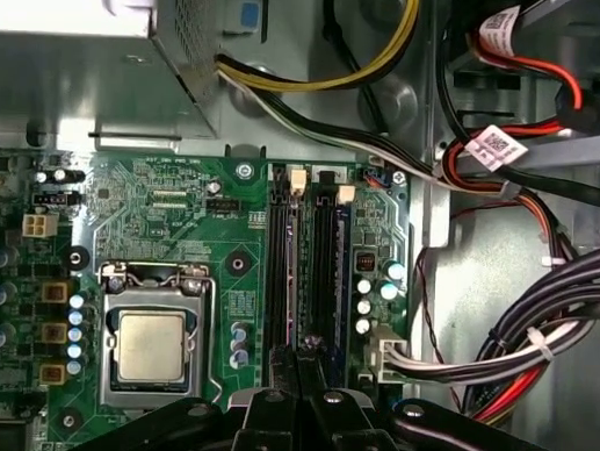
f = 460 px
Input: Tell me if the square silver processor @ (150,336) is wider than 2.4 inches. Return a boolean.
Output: False
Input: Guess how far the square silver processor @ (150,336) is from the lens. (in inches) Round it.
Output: 8
